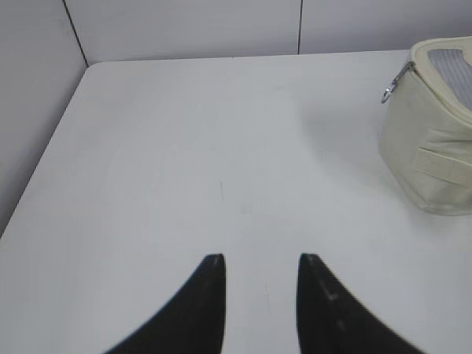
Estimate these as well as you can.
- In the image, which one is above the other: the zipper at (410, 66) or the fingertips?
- In the image, the zipper at (410, 66) is above the fingertips.
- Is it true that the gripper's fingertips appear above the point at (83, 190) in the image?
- No.
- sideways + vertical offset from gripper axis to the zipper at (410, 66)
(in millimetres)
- To line the gripper up with the zipper at (410, 66) in its own frame, it should move 158 millimetres to the right and 37 millimetres up.
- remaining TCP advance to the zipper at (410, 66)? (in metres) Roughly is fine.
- Roughly 0.32 metres.
